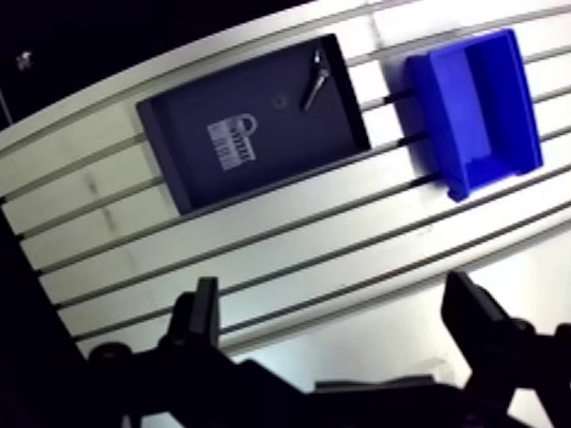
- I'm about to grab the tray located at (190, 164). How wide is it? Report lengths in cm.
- 13.0 centimeters.
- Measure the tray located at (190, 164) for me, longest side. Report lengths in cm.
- 20.9 centimeters.
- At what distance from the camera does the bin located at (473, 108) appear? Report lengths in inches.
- 18.5 inches.
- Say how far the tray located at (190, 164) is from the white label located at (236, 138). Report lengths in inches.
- 2.2 inches.
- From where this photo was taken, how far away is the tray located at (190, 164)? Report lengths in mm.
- 485 millimeters.
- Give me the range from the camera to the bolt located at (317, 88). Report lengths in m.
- 0.450 meters.
